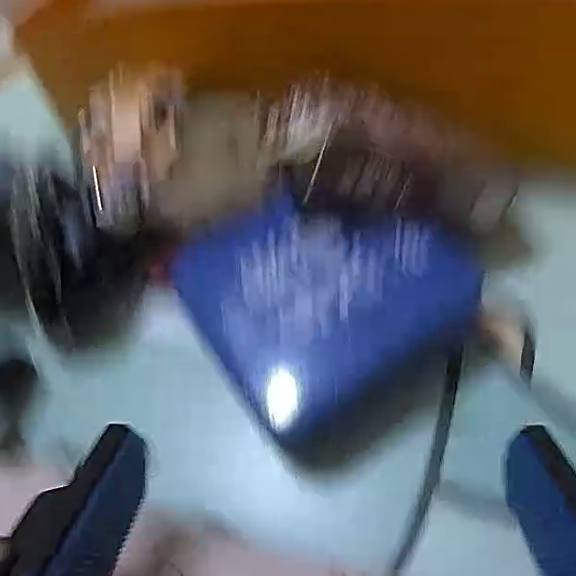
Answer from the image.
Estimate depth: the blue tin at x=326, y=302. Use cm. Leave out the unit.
14.4
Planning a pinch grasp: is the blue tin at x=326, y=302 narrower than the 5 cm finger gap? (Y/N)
N
